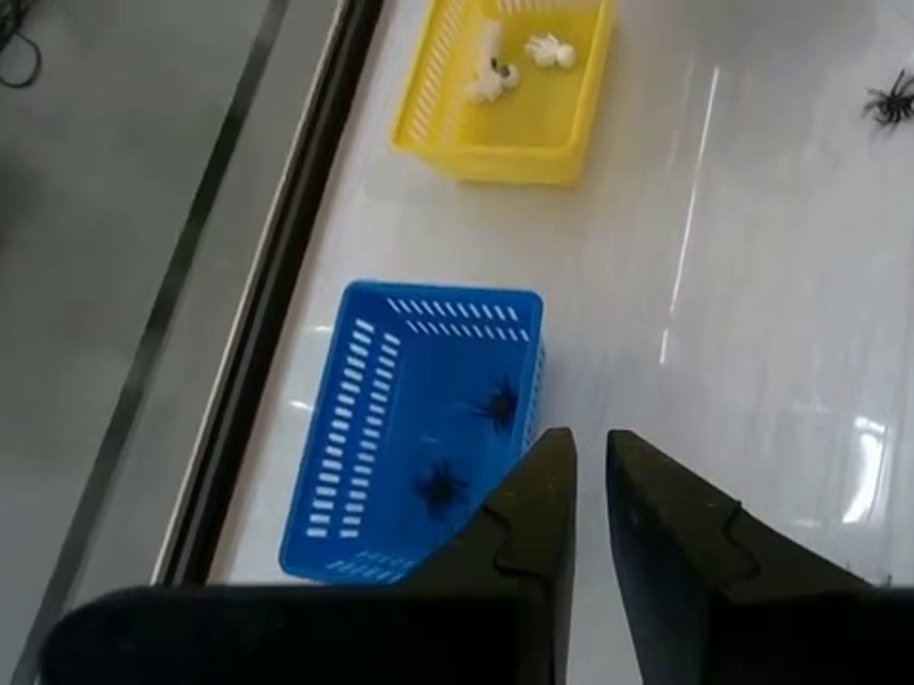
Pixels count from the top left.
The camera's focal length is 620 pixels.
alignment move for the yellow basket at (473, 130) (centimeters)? left by 5.2 / up by 5.2
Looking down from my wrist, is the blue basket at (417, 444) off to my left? yes
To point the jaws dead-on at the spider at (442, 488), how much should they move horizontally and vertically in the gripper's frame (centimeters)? left by 6.3 / down by 13.6
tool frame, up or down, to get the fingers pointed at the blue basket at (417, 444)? down
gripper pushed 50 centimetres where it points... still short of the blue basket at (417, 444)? no
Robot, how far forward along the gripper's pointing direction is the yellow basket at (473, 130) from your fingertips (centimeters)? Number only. 33.5
